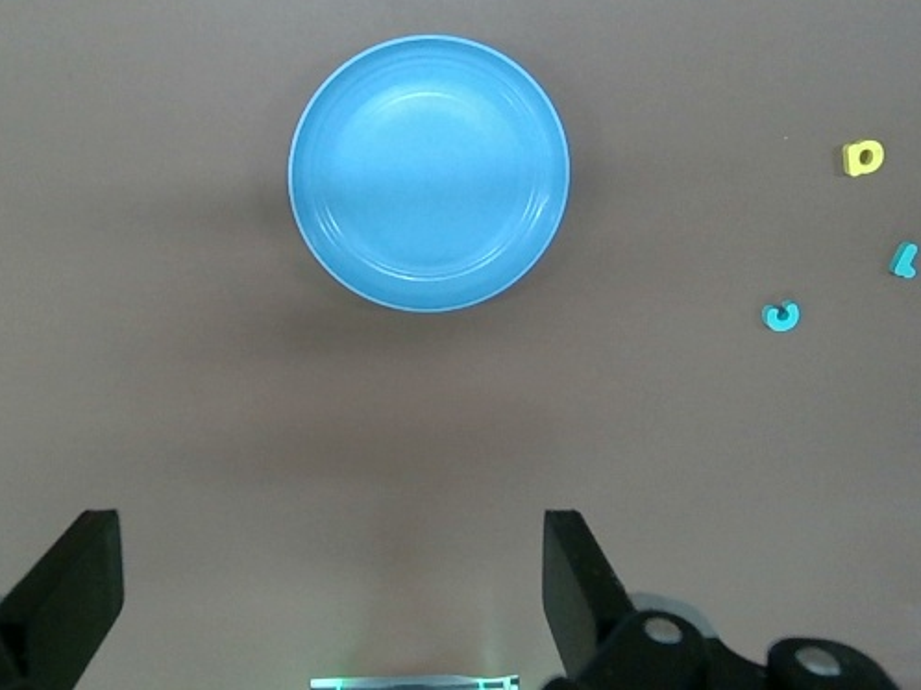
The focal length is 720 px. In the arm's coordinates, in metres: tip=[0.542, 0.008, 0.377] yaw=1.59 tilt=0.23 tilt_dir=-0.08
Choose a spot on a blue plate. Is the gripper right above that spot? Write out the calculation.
Blue plate: pixel (429, 172)
Where the gripper would land: (375, 179)
Error right in the image ≈ 0.040 m
Error up in the image ≈ 0.004 m
Image right, in the arm's axes = (cos(yaw), sin(yaw)) = (cos(1.59), sin(1.59)) = (-0.019, 1.000)
Image up, in the arm's axes = (-sin(yaw), cos(yaw)) = (-1.000, -0.019)
Move = error right × image right + error up × image up = 0.040 × (-0.019, 1.000) + 0.004 × (-1.000, -0.019) = (-0.005, 0.040) m
Goal = tip + move = (0.542, 0.008) + (-0.005, 0.040) = (0.537, 0.048) m
Length of the move = √((-0.005)² + 0.040²) = 0.040 m
Lined up (within 0.02 m)? 0.040 ≥ 0.02, so no
